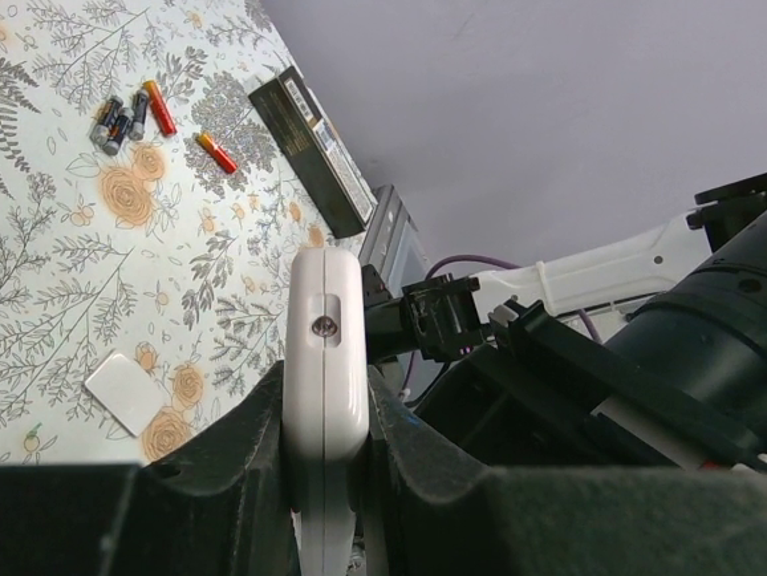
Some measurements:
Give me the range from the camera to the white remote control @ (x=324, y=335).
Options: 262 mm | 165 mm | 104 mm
104 mm
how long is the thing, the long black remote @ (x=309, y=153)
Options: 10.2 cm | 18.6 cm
18.6 cm
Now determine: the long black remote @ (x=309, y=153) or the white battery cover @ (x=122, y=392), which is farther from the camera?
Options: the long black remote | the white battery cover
the long black remote
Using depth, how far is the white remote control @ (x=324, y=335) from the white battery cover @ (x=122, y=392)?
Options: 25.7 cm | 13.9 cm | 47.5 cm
25.7 cm
